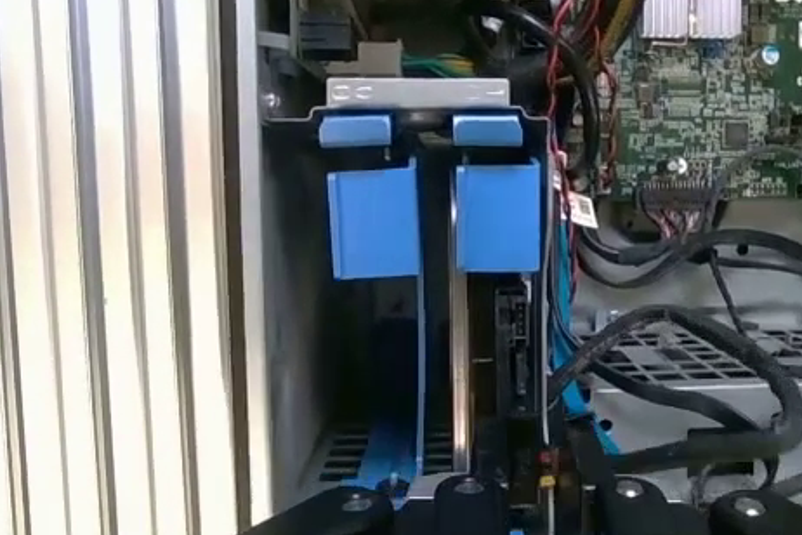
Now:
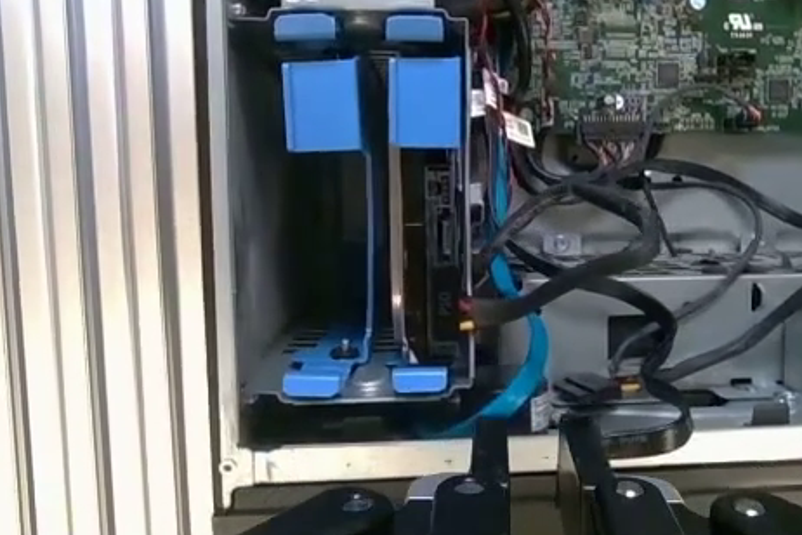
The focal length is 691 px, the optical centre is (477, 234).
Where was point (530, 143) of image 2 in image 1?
[592, 222]
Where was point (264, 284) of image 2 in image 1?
[299, 405]
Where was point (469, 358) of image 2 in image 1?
[548, 519]
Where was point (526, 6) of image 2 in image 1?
[593, 72]
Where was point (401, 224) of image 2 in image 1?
[467, 360]
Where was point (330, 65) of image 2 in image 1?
[384, 174]
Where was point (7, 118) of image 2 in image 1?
[6, 186]
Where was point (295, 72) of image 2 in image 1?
[343, 183]
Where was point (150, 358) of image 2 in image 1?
[163, 448]
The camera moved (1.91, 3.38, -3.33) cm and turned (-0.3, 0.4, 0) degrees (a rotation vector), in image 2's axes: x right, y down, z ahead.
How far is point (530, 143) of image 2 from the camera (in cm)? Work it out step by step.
In image 1: (592, 222)
Lens distortion: small
Without the rotation = (592, 222) rotated by (0.3, -0.4, 0) degrees = (587, 218)
Disparity in y = 218 - 143 = 75 px
Pixels from centre = 218 - 234 = -16 px
Depth = (focal length * move down - pixels from centre * move ahead) / disparity = (691 * 3.38 - (-16) * (-3.33)) / 75 = (2335.58 - 53.28) / 75 = 2282.3 / 75 = 30.4 cm
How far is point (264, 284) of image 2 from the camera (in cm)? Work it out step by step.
In image 1: (299, 405)
Lens distortion: small
Without the rotation = (299, 405) rotated by (0.3, -0.4, 0) degrees = (294, 401)
Disparity in y = 401 - 284 = 117 px
Pixels from centre = 401 - 234 = 167 px
Depth = (focal length * move down - pixels from centre * move ahead) / disparity = (691 * 3.38 - 167 * (-3.33)) / 117 = (2335.58 - (-556.11)) / 117 = 2891.69 / 117 = 24.7 cm
